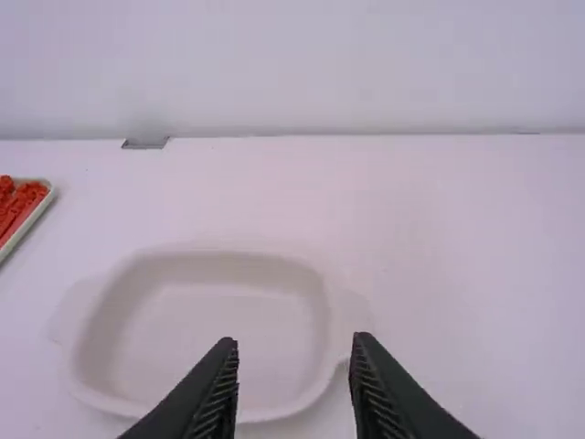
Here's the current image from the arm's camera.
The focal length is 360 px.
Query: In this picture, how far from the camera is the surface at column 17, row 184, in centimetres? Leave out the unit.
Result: 45.1
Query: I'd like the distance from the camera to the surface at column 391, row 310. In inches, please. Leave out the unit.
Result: 12.3
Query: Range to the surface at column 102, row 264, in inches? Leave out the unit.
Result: 14.2
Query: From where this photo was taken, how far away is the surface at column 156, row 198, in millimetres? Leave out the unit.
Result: 438
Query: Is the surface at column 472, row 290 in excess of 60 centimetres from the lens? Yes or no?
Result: no
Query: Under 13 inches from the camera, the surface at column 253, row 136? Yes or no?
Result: no
